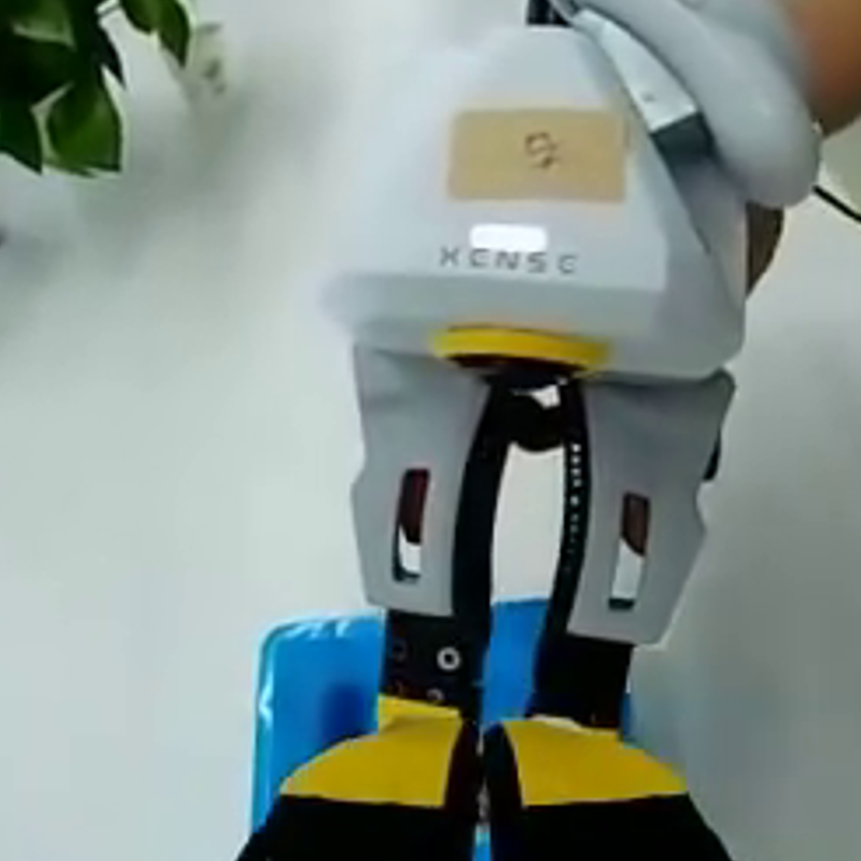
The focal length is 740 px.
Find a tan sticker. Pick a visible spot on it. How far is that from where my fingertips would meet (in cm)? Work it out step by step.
Where the fingertips would meet: pixel (497, 735), depth ≈ 11.6 cm
Tan sticker: pixel (505, 155), depth ≈ 10.1 cm
Ahead = object depth − fingertip depth = 10.1 − 11.6 = -1.5 cm
Right of the fingertips ≈ 0.1 cm
Down from the fingertips ≈ -9.1 cm
Total distance = √(ahead² + right² + down²) = √((-1.5)² + 0.1² + (-9.1)²) = 9.2 cm
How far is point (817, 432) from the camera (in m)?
0.33
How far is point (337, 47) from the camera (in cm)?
76.1
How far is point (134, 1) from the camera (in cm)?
45.8
